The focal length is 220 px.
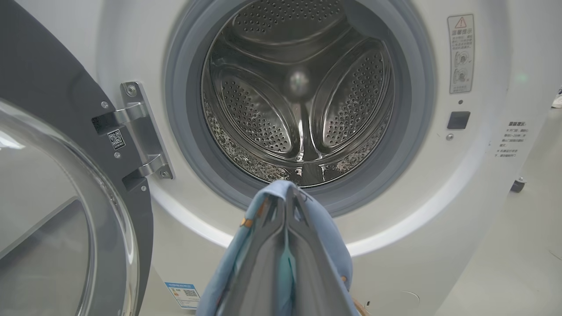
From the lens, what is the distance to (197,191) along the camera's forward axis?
33.1 centimetres

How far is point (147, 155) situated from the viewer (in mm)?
281

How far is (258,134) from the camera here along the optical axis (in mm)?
632

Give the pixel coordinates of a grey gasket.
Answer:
[412,131]

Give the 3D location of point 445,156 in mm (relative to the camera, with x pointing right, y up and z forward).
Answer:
(215, 16, 281)

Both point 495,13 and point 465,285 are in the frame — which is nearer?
point 495,13

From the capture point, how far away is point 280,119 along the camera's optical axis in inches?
23.70

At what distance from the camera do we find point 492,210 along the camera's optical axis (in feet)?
0.98

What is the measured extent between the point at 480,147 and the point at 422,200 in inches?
3.99

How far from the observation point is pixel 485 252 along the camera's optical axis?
26.37 inches

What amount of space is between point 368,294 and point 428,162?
0.29 meters

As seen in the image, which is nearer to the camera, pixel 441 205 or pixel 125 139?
pixel 125 139

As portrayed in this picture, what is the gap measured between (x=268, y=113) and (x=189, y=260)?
1.333 ft

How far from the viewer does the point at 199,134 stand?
303 millimetres

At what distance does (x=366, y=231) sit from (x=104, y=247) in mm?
345

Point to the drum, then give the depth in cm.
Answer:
(298, 96), 55.8 cm

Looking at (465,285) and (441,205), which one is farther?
(465,285)

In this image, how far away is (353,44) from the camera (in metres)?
0.49

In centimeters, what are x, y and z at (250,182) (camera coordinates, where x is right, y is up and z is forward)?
(-5.7, -2.6, 38.1)
